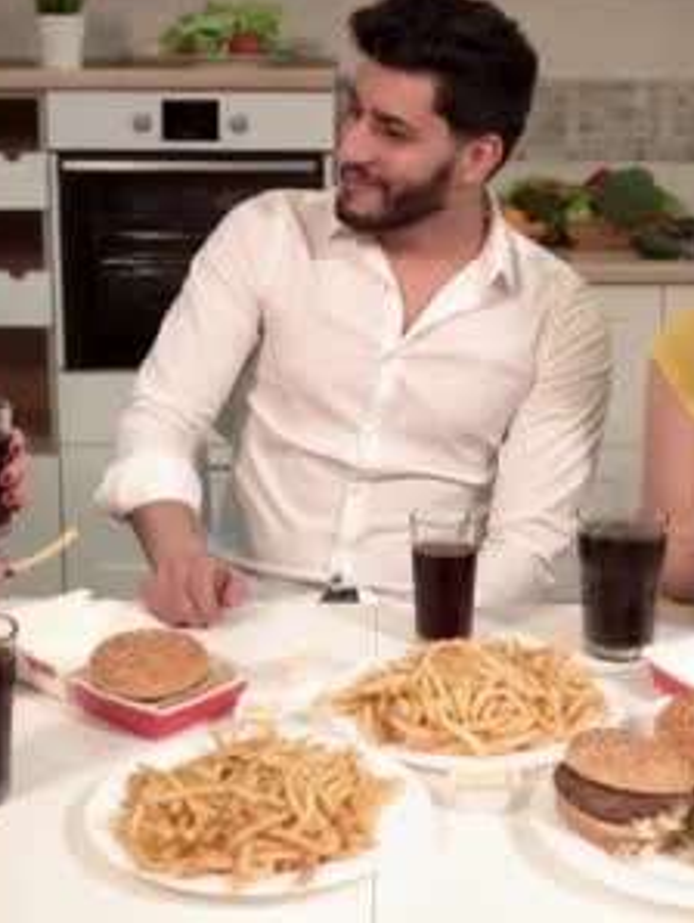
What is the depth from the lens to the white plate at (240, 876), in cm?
114.6
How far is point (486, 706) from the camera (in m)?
1.306
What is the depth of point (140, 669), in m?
1.334
